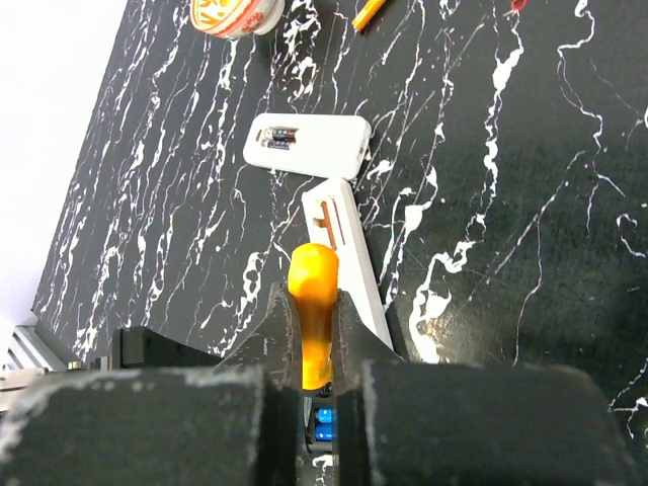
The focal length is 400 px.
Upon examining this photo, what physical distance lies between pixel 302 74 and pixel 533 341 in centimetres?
30.0

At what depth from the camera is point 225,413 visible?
3.4 cm

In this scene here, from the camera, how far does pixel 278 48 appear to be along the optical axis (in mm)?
405

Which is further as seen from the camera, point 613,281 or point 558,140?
point 558,140

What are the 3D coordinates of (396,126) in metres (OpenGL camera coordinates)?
(0.051, 0.090, -0.295)

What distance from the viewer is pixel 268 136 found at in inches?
13.93

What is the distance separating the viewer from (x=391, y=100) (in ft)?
0.994

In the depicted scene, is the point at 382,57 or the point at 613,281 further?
the point at 382,57

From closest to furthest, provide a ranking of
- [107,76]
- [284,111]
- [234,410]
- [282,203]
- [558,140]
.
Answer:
[234,410]
[558,140]
[282,203]
[284,111]
[107,76]

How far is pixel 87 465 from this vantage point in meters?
0.031

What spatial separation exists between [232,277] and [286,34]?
252mm

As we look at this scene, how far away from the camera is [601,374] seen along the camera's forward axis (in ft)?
0.624

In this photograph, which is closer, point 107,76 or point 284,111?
point 284,111

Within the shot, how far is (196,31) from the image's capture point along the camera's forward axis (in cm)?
52.4

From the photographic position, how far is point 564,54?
23.2 cm

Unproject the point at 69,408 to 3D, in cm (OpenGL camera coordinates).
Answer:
(-2.2, -1.4, -3.3)

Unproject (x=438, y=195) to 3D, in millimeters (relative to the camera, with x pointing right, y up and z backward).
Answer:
(73, 34, -262)

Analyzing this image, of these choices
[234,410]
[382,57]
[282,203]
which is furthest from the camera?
[282,203]

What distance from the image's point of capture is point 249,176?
15.35 inches

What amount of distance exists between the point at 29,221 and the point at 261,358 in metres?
0.794

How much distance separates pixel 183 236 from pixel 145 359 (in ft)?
0.766

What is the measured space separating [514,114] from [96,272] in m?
0.555

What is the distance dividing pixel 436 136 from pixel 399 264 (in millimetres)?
92
